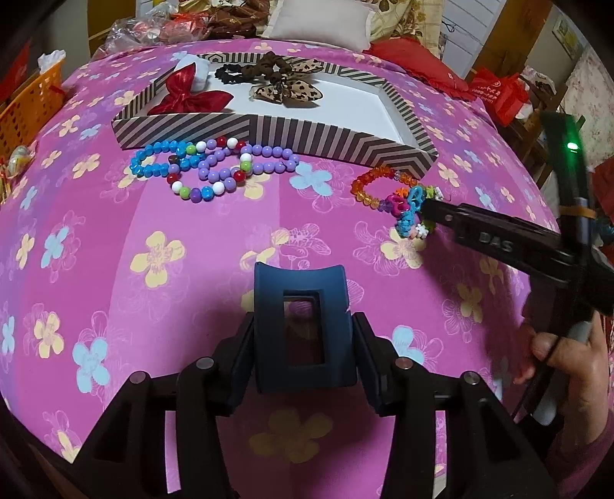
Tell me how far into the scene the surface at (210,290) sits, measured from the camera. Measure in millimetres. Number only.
132

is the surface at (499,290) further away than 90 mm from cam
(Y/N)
Y

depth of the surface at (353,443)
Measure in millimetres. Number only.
105

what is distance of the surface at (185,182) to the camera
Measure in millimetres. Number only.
164

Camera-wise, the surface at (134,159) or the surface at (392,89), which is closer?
surface at (134,159)

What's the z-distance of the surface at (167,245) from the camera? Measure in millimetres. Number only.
139

